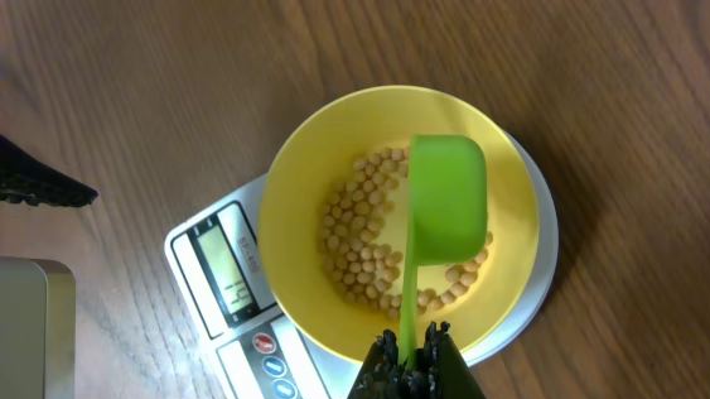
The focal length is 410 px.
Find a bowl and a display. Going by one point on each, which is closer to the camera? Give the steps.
Bowl: at (371, 120), depth ≈ 19.2 cm
Display: at (231, 284), depth ≈ 24.5 cm
Depths: 19.2 < 24.5
Closer: bowl
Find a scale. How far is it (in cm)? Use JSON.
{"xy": [286, 383], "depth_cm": 23.4}
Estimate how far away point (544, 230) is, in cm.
21.0
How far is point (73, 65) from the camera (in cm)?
29.2
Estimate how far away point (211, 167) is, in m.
0.274
